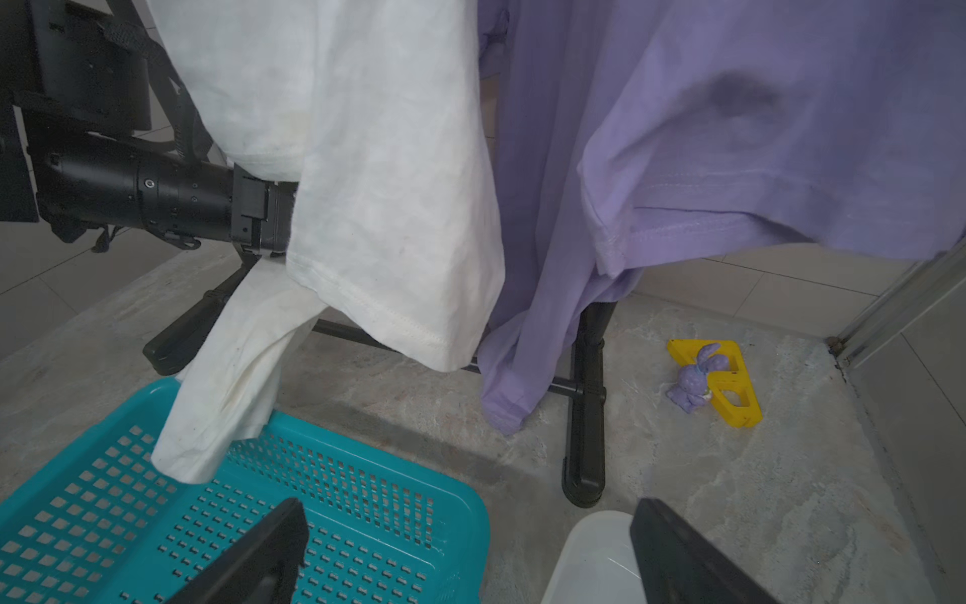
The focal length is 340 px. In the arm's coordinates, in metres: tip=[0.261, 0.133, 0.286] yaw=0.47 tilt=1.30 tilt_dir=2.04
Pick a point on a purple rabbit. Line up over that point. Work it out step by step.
Purple rabbit: pixel (698, 380)
Spot straight below the gripper: below the image
Gap right in the image ≈ 0.272 m
Gap up in the image ≈ 0.221 m
Image right, in the arm's axes = (cos(yaw), sin(yaw)) = (cos(0.47), sin(0.47)) = (0.892, 0.453)
Image up, in the arm's axes = (-sin(yaw), cos(yaw)) = (-0.453, 0.892)
Move = gap right * image right + gap up * image up = 0.272 * (0.892, 0.453) + 0.221 * (-0.453, 0.892) = (0.143, 0.320) m
Target = tip + move = (0.261, 0.133) + (0.143, 0.320) = (0.404, 0.453) m
Length of the move = sqrt(0.143^2 + 0.320^2) = 0.350 m
Already lined up (within 0.02 m)? 0.350 >= 0.02, so no
